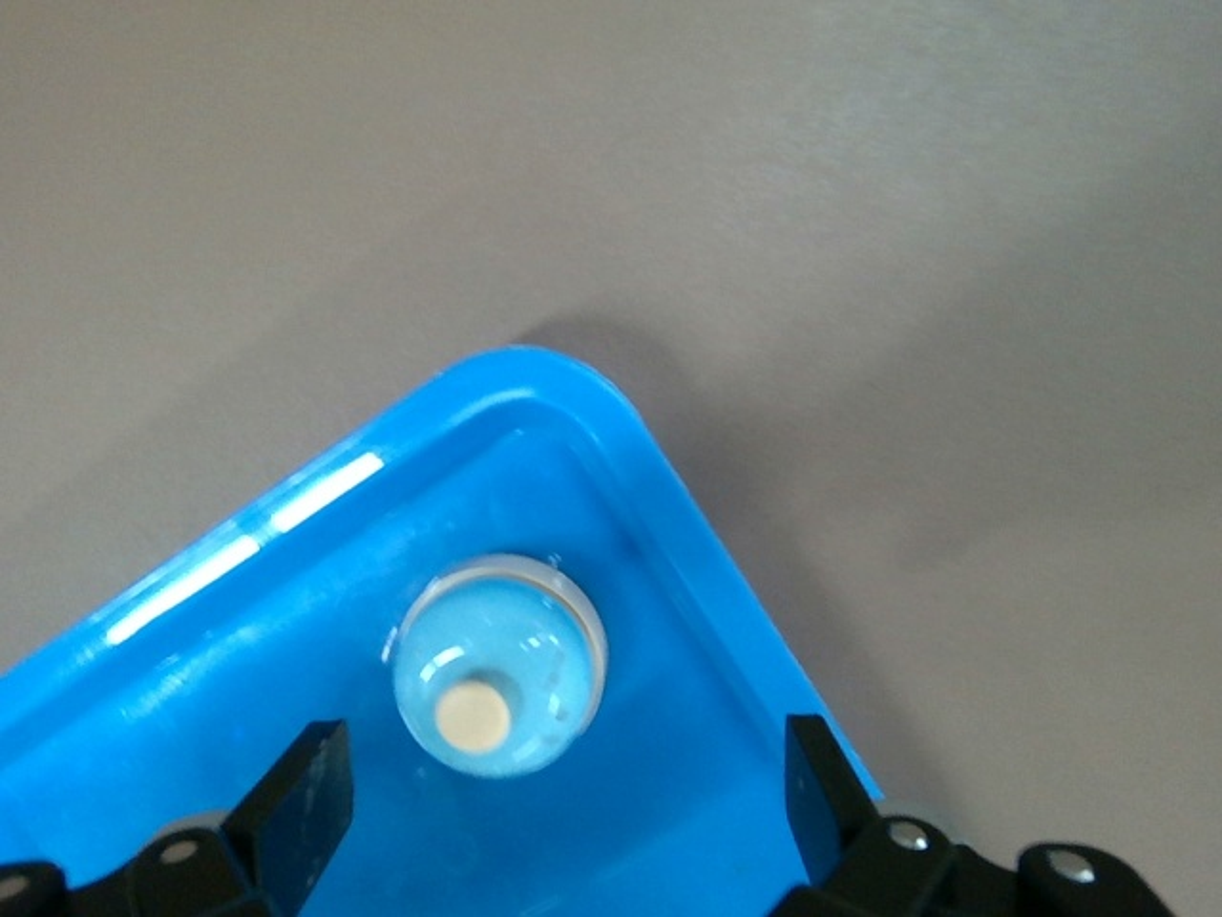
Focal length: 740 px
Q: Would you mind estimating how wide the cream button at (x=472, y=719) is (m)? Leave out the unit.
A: 0.019
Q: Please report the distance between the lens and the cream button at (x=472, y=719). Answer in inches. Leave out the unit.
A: 7.7
